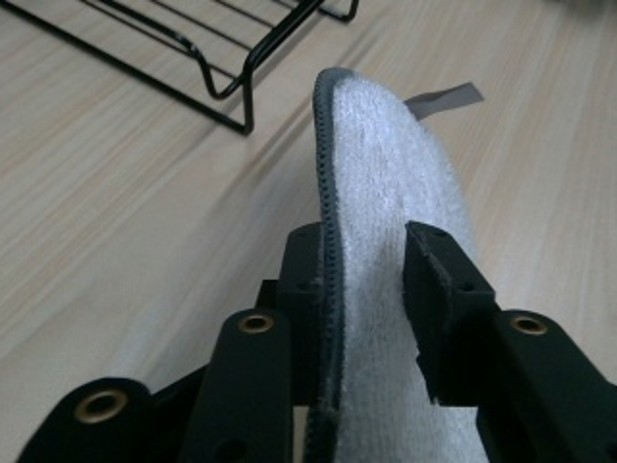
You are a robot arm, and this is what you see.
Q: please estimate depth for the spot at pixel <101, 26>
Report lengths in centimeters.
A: Approx. 22.4 cm.
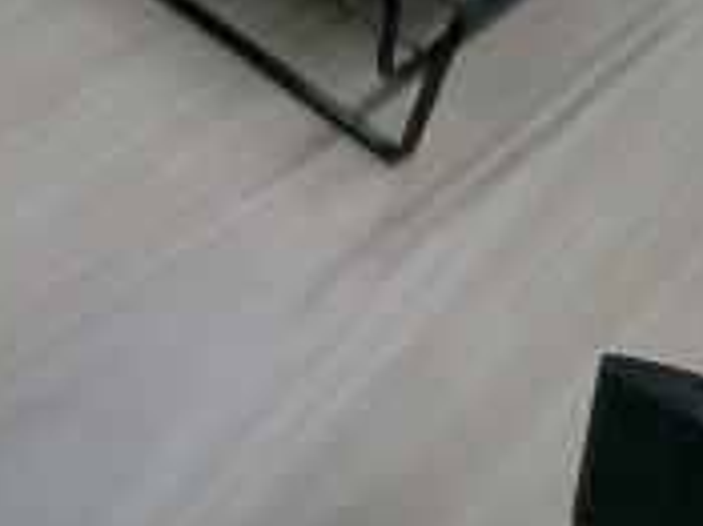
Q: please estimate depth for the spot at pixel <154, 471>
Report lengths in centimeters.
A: Approx. 15.6 cm.
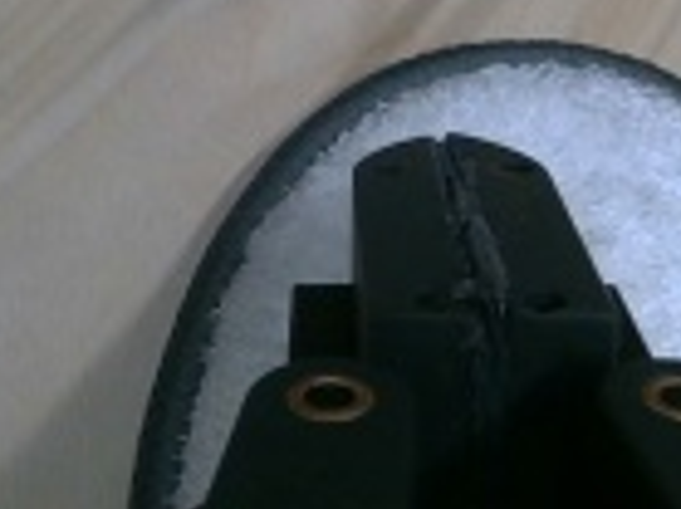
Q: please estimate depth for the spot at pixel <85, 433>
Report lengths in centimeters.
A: Approx. 12.2 cm.
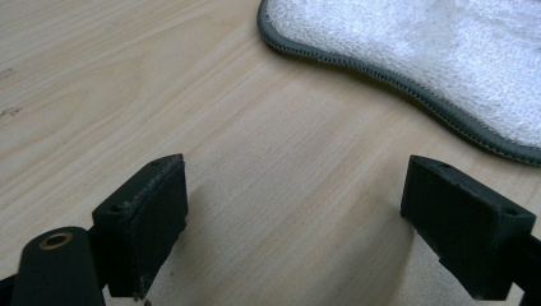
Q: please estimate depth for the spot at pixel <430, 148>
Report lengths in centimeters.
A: Approx. 11.7 cm.
